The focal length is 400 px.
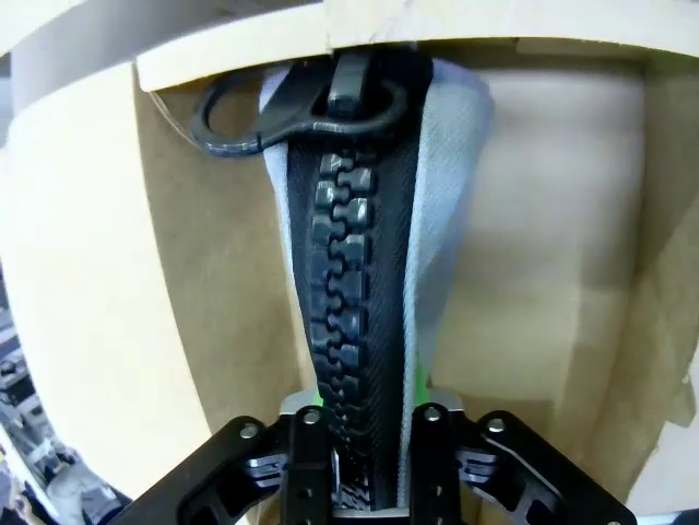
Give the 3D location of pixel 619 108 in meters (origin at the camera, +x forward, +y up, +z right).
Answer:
(0.137, 0.071, 0.120)

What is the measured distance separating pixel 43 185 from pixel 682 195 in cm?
26.7

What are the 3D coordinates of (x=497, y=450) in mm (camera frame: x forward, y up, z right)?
(88, -45, 37)

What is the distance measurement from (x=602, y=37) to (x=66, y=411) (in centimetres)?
33.5

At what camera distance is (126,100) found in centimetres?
11.5

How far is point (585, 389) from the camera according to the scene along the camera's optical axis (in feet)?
0.608

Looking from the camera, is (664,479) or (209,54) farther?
(664,479)

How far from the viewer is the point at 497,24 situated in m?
0.076

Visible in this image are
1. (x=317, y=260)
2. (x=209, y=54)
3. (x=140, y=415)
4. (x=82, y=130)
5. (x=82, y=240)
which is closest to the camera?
(x=317, y=260)

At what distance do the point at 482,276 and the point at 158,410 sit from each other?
17.0cm

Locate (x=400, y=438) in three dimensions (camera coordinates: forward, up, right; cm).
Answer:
(8.9, -4.0, 1.2)

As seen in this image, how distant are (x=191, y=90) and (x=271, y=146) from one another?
79mm

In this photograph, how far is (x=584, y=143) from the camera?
149 mm

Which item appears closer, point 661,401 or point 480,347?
point 661,401

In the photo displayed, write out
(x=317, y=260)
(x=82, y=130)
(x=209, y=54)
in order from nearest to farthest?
(x=317, y=260), (x=209, y=54), (x=82, y=130)

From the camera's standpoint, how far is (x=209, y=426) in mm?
162

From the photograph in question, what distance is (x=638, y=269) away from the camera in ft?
0.495

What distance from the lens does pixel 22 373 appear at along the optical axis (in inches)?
52.02

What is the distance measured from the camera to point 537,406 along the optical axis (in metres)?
0.199

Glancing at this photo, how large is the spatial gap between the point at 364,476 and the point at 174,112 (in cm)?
13.3

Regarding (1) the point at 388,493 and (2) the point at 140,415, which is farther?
(2) the point at 140,415

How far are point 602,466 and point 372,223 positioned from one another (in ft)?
0.609

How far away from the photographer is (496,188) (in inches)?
6.68
